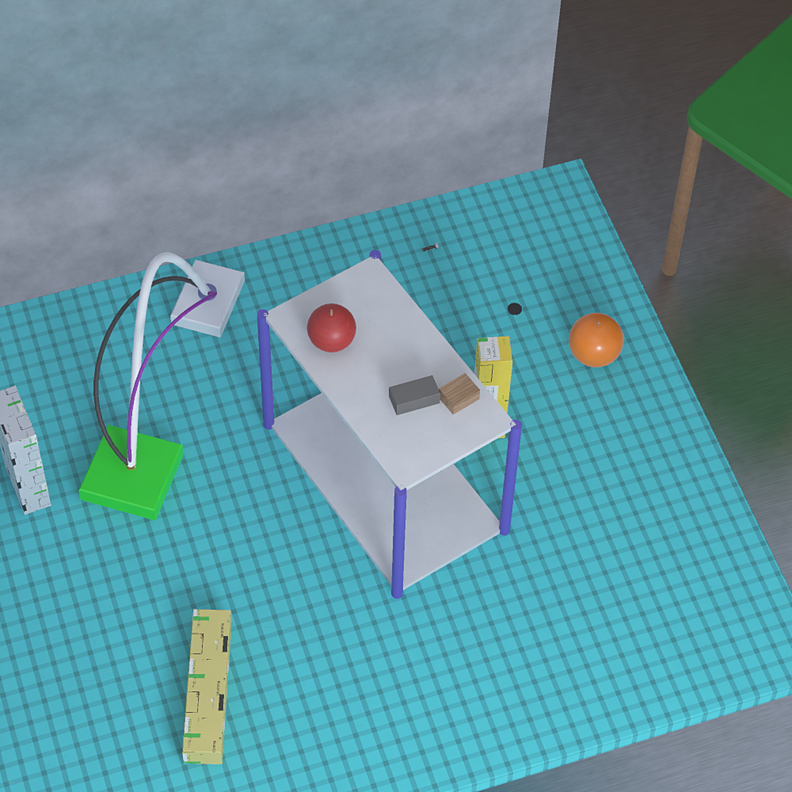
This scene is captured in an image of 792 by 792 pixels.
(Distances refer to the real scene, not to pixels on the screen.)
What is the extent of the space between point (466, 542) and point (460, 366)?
11.31 inches

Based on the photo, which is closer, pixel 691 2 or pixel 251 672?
pixel 251 672

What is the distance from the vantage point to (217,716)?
2966mm

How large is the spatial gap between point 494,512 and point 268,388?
0.356 meters

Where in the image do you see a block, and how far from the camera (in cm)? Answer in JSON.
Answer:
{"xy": [414, 395], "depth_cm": 293.5}

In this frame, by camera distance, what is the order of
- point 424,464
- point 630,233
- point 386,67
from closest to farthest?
point 424,464 → point 386,67 → point 630,233

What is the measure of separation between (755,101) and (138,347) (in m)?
1.429

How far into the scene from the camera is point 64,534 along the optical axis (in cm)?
315.4

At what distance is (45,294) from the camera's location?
11.919 ft

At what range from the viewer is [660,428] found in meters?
3.264

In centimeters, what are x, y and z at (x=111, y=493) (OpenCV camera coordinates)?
(-39.1, 13.3, 315.7)

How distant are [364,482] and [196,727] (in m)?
0.443

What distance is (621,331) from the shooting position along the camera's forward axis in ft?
10.793

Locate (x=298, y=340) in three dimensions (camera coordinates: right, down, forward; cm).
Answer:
(-12.7, -7.3, 300.8)

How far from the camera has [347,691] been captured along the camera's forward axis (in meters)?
3.030

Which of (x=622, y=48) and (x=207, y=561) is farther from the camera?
(x=622, y=48)

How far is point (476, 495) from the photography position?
318.9cm

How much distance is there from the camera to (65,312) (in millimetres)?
3358
